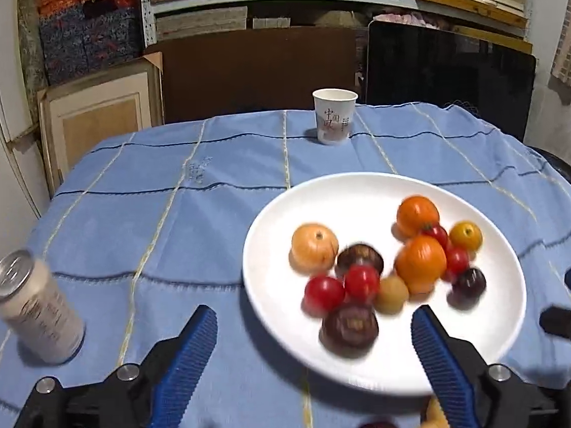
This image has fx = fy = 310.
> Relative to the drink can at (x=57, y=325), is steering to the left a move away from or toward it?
toward
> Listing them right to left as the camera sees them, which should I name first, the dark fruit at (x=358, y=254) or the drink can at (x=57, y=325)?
the dark fruit
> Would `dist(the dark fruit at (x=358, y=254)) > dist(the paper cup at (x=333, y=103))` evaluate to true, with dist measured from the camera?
no
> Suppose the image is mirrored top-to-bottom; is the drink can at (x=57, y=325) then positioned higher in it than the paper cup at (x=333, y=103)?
yes
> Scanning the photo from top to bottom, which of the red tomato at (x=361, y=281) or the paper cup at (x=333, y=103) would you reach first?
the paper cup
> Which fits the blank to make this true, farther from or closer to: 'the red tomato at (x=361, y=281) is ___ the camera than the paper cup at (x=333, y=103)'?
closer to
